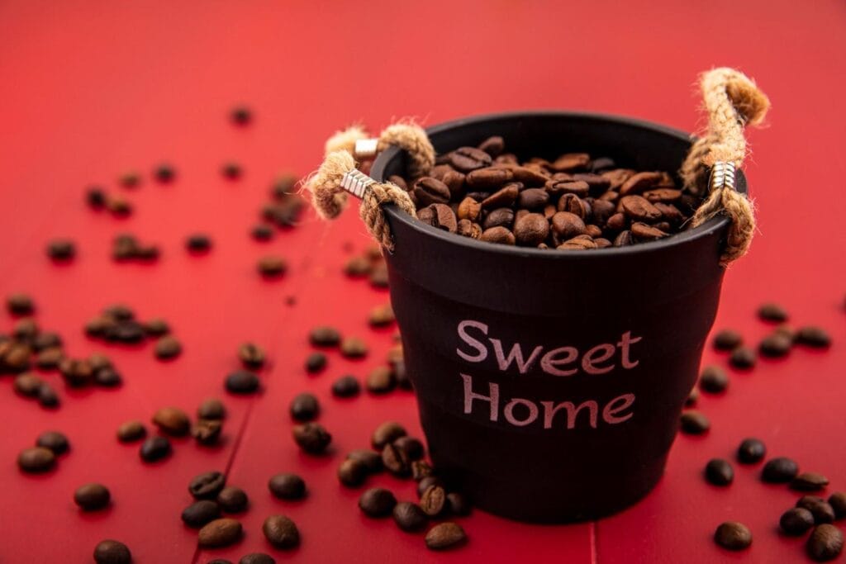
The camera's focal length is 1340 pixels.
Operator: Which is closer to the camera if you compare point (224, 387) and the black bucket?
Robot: the black bucket
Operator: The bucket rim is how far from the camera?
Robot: about 33.5 cm
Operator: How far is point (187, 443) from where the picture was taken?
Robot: about 44.1 cm
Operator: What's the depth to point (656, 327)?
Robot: about 35.4 cm
